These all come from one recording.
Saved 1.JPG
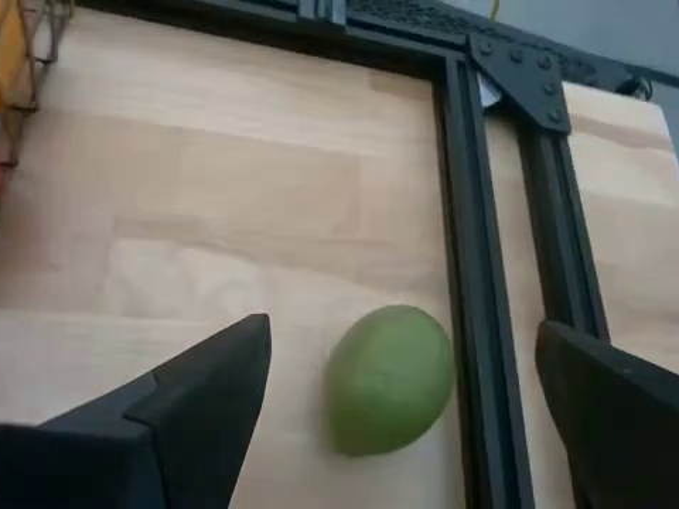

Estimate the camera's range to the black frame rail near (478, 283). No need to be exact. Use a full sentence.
The z-distance from the camera to the black frame rail near (478, 283) is 21cm.
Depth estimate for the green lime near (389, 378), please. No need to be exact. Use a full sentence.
The range from the camera to the green lime near (389, 378) is 16cm.
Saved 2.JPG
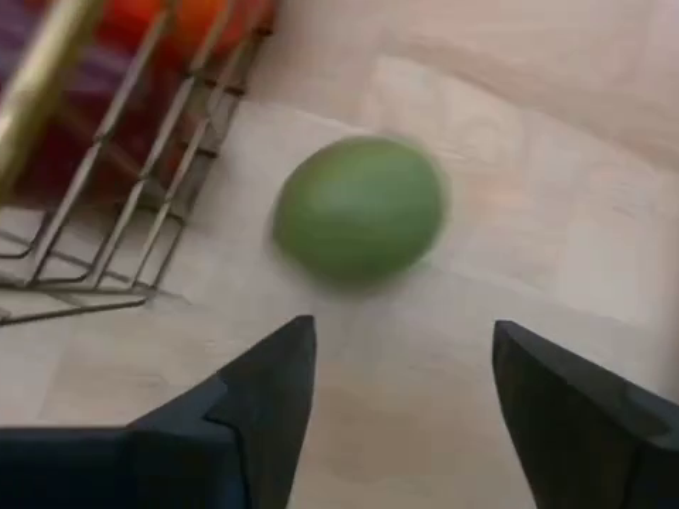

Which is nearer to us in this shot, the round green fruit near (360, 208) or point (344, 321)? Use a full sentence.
Between the round green fruit near (360, 208) and point (344, 321), the one that comes first in depth is the round green fruit near (360, 208).
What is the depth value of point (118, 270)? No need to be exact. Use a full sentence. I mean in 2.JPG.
From the lens, point (118, 270) is about 18cm away.
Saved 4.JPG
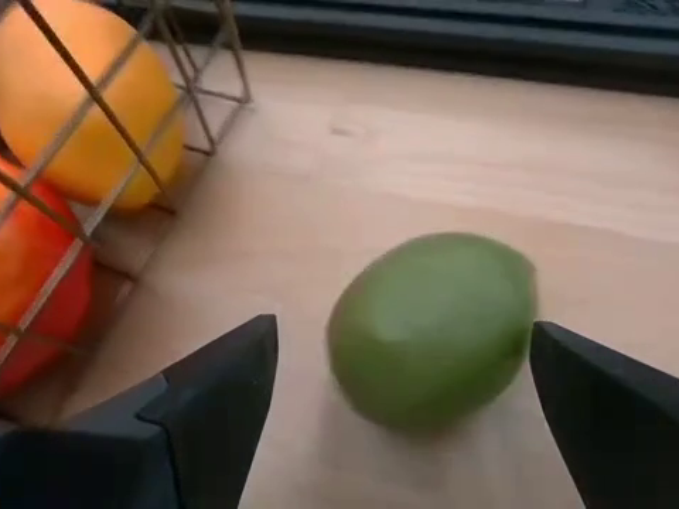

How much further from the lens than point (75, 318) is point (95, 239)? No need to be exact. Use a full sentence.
Measured from the camera, point (95, 239) sits behind point (75, 318) by 3cm.
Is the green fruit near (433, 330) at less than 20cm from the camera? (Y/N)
Y
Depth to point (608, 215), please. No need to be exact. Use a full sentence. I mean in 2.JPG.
The camera sees point (608, 215) at a depth of 17cm.
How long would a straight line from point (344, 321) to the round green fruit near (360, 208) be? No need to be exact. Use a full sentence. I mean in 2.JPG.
Point (344, 321) and the round green fruit near (360, 208) sit about 5cm from each other.
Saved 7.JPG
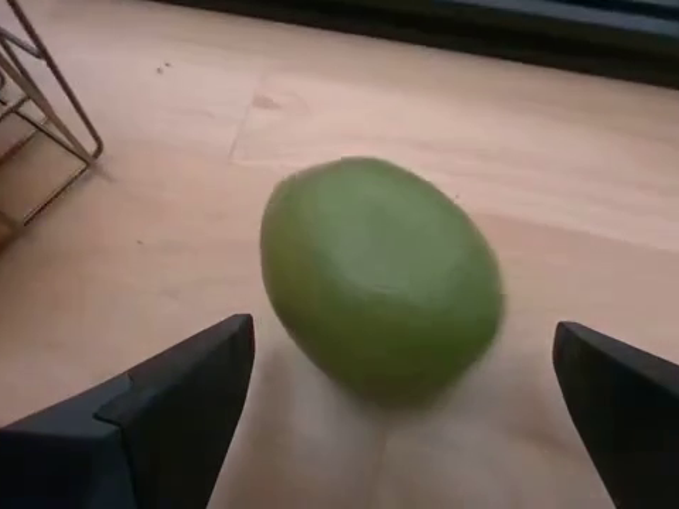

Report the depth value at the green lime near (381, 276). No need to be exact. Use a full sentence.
In camera coordinates, the green lime near (381, 276) has a depth of 9cm.
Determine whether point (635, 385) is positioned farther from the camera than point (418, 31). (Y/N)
N
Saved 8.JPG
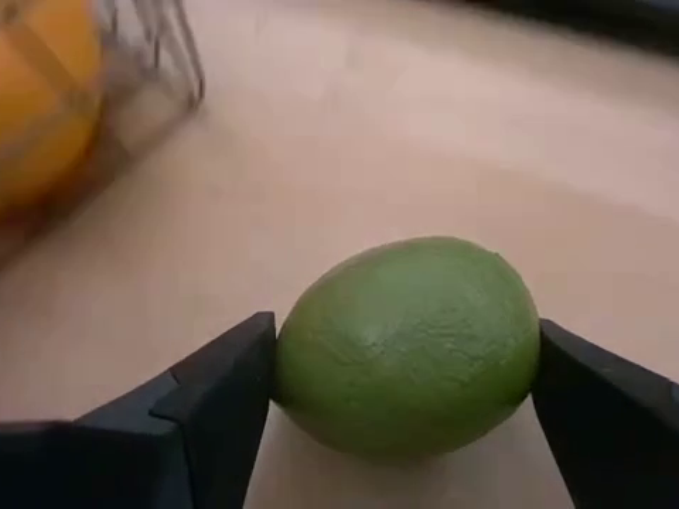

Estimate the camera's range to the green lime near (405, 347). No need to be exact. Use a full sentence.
In this image, the depth of the green lime near (405, 347) is roughly 8cm.
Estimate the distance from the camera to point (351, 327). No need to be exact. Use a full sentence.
The distance between the lens and point (351, 327) is 9cm.
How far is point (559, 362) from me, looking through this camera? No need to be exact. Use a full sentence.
The depth of point (559, 362) is 9cm.
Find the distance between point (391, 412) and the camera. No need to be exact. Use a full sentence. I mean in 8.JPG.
In camera coordinates, point (391, 412) has a depth of 8cm.
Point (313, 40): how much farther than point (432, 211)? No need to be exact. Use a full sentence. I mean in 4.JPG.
Subtracting the depth of point (432, 211) from that of point (313, 40) gives 4cm.
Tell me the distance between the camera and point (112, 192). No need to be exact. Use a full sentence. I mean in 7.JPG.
Judging by eye, point (112, 192) is 15cm from the camera.
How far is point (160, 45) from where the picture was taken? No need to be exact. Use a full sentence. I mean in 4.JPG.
Along the camera's viewing axis, point (160, 45) is 22cm out.
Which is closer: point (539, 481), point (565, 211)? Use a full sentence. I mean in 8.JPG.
Of point (539, 481) and point (565, 211), nearest the camera position is point (539, 481).
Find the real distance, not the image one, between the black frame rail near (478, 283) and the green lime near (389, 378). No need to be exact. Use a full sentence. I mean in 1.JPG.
The distance separating the black frame rail near (478, 283) and the green lime near (389, 378) is roughly 8cm.
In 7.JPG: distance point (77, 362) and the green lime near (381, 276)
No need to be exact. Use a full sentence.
The distance from point (77, 362) to the green lime near (381, 276) is 9cm.
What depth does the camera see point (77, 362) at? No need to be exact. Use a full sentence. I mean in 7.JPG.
Along the camera's viewing axis, point (77, 362) is 13cm out.
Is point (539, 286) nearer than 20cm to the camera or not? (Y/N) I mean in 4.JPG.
Y
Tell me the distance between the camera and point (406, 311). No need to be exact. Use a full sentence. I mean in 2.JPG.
The camera is separated from point (406, 311) by 17cm.
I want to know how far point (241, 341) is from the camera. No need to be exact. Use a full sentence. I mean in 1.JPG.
The z-distance from the camera to point (241, 341) is 9cm.
